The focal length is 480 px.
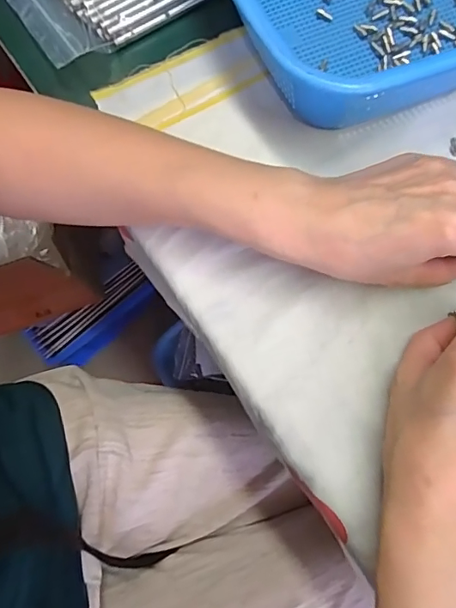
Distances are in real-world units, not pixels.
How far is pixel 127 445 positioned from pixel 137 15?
0.351m

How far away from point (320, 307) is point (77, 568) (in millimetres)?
288

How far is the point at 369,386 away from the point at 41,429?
0.288 metres

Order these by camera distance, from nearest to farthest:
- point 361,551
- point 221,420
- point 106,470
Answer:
point 361,551
point 106,470
point 221,420

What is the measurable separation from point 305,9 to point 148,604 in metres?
0.479

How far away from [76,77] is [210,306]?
19.6 centimetres

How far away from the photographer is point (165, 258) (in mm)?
296

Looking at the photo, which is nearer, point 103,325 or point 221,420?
point 221,420

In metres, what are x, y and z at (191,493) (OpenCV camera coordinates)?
(-0.029, 0.171, 0.465)

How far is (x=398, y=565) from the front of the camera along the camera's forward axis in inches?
8.11

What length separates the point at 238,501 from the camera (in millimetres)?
472

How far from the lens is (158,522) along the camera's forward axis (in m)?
0.457

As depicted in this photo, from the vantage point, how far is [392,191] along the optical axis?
8.84 inches

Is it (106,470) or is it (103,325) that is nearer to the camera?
(106,470)

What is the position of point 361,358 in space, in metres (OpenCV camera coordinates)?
(0.077, 0.030, 0.268)

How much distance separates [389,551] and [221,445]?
10.96 inches

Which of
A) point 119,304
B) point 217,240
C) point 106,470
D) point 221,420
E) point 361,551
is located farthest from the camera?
point 119,304

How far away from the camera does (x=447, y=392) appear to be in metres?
0.205

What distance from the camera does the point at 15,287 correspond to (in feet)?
2.269

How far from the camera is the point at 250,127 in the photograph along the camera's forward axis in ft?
1.056

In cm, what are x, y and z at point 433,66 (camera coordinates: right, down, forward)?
(11.1, -12.8, 23.4)

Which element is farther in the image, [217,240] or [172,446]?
[172,446]

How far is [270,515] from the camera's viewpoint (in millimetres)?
491
